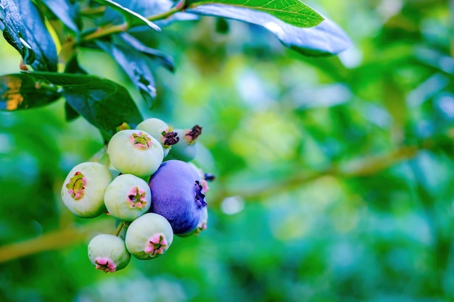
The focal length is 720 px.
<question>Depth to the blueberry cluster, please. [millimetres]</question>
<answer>143 millimeters.</answer>
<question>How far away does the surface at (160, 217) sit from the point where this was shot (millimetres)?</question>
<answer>143 millimeters.</answer>
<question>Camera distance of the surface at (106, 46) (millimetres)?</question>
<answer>173 millimeters.</answer>
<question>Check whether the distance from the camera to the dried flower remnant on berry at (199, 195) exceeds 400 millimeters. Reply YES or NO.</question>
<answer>NO.</answer>
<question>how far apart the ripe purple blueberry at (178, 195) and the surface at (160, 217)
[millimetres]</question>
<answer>6 millimeters.</answer>
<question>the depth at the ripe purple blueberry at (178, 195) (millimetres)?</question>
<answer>145 millimeters.</answer>
